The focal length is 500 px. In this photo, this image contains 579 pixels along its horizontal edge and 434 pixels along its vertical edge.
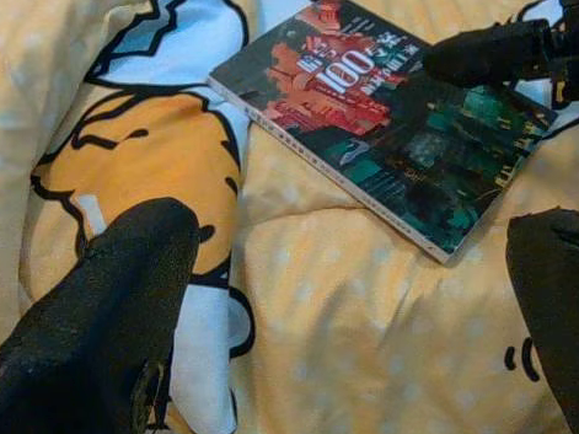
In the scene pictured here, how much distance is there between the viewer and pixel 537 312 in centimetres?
8.9

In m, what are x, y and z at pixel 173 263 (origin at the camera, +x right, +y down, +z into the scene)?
(-0.020, 0.008, 0.089)

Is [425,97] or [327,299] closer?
[327,299]

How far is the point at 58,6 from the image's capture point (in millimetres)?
304

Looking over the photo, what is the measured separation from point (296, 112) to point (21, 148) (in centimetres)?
16.6

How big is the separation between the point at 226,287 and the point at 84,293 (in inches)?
7.99

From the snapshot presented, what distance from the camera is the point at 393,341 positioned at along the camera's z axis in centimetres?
28.5

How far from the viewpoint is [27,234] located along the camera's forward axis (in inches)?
11.69

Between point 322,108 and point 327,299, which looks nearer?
point 327,299

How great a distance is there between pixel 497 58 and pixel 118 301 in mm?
272

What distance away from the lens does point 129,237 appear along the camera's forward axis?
0.081 meters

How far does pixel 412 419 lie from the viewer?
0.294 metres

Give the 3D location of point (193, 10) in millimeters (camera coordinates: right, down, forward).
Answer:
(-70, -151, 360)

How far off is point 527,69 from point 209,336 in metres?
0.226

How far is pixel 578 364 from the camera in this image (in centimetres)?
7.7

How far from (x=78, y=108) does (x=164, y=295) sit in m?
0.271

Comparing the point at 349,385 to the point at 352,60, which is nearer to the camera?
the point at 349,385

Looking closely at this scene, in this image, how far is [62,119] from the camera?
30.9 cm

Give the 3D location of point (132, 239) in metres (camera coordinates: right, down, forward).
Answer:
(-0.025, 0.003, 0.080)

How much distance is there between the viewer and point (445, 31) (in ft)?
1.291

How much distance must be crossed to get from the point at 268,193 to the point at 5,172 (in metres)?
0.148
